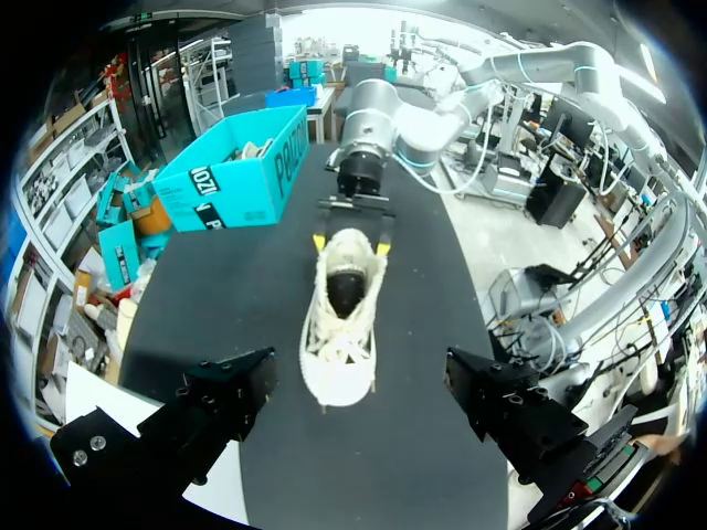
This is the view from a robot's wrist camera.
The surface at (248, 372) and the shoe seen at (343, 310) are 20.5cm apart.
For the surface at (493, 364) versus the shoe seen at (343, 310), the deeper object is the shoe seen at (343, 310).
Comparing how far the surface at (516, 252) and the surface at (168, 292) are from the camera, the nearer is the surface at (168, 292).
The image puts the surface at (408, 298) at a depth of 37.4cm.
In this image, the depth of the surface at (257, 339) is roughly 31.5cm.
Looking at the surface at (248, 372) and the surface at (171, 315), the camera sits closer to the surface at (248, 372).
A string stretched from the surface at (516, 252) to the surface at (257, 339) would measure 185.6cm.
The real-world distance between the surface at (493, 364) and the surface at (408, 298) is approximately 29.8cm.
